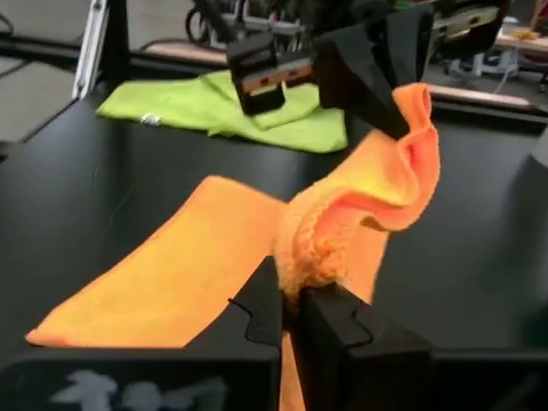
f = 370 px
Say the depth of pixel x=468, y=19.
about 25.2 centimeters
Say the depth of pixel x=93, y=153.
about 34.6 centimeters
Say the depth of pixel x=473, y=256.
about 32.3 centimeters
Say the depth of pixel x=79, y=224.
about 26.8 centimeters
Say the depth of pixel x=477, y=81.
about 295.3 centimeters
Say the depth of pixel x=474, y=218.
about 36.8 centimeters
